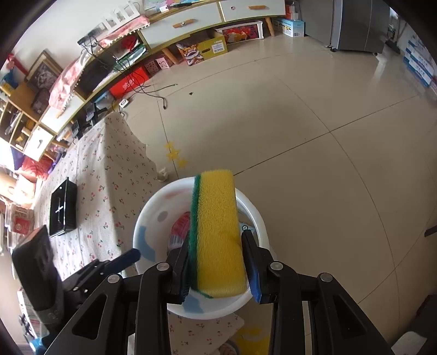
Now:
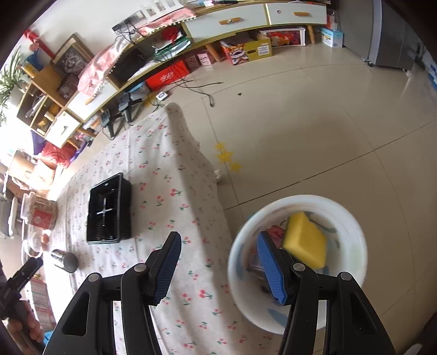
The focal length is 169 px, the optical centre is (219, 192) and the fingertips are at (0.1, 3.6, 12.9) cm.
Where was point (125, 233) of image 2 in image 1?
[72, 225]
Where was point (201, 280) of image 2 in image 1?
[114, 258]
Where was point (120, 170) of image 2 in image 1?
[71, 175]
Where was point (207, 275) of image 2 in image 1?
[117, 253]
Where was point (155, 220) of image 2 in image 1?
[89, 212]
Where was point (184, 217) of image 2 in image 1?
[105, 207]
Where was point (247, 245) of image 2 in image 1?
[154, 228]
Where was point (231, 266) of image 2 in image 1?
[134, 246]
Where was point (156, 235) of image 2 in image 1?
[89, 224]
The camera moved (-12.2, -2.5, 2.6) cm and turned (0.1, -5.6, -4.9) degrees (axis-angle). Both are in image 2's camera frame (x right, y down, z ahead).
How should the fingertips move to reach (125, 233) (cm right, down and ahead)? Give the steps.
Match in image 1: (72, 225)
Lens distortion: too large to triangulate
Depth ~ 22.3 cm
Right of the camera ~ -14.4 cm
Down from the camera ~ 6.3 cm
Offset = (right, down, depth) - fingertips = (-14.4, 6.3, 22.3) - (0.1, 3.6, 12.9) = (-14.5, 2.7, 9.4) cm
Is that point where the fingertips would close? no
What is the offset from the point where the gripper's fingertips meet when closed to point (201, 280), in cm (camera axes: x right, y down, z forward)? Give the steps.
Match in image 1: (114, 258)
Lens distortion: too large to triangulate
Depth ~ 19.2 cm
Right of the camera ~ -2.3 cm
Down from the camera ~ 11.2 cm
Offset = (right, down, depth) - fingertips = (-2.3, 11.2, 19.2) - (0.1, 3.6, 12.9) = (-2.4, 7.6, 6.3) cm
Is that point where the fingertips would close? no
